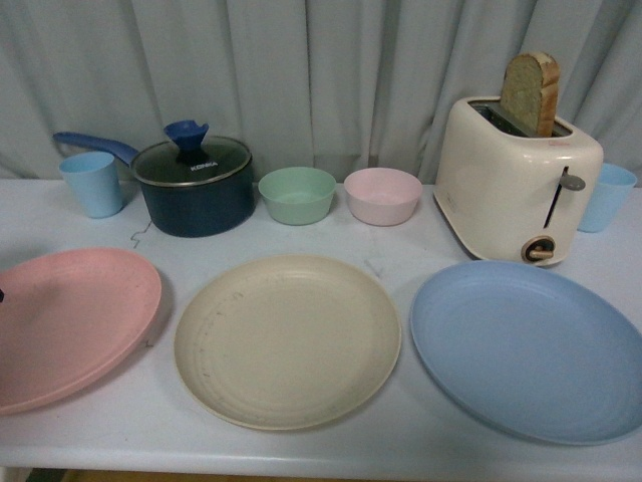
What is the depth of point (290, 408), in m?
0.336
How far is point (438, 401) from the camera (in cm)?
35.8
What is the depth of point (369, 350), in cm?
38.0
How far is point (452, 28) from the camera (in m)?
0.532
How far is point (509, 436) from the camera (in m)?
0.321
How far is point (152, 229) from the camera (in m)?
0.573
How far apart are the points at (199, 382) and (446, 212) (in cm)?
40.7
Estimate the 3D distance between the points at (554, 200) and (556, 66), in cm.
16.3
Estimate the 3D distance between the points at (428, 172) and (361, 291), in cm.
30.7
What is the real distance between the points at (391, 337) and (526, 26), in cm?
46.8
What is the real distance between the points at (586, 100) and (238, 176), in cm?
52.4
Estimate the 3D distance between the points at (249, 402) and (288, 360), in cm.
5.5
